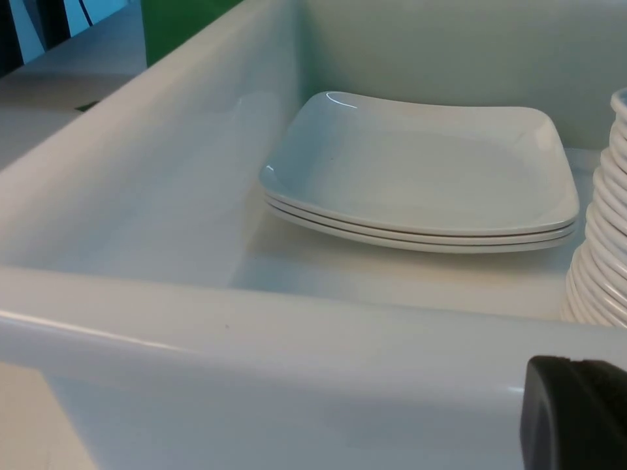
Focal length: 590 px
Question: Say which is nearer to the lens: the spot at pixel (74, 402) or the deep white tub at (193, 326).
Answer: deep white tub at (193, 326)

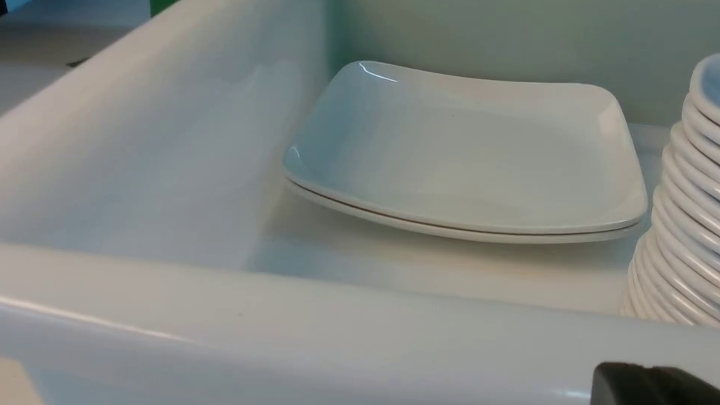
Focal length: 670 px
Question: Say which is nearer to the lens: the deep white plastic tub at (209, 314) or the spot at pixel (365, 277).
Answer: deep white plastic tub at (209, 314)

